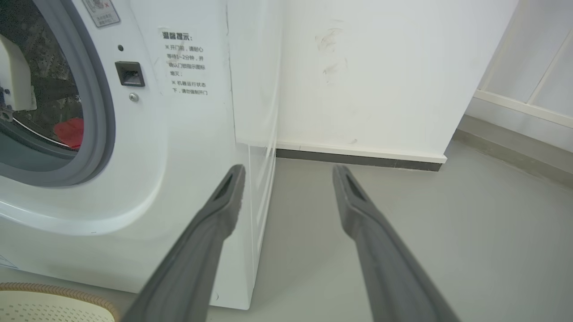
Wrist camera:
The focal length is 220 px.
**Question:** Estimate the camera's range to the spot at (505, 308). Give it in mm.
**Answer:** 482 mm from the camera.

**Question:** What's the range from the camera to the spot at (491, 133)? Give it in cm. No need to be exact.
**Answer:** Roughly 112 cm from the viewpoint.

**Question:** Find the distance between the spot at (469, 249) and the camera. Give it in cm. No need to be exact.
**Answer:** I'd say 62 cm.

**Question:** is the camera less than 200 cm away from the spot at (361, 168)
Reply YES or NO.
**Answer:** YES

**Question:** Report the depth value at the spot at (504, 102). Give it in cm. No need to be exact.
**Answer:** Looks like 110 cm.

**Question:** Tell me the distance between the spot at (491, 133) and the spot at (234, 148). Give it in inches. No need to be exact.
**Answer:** ~57 in

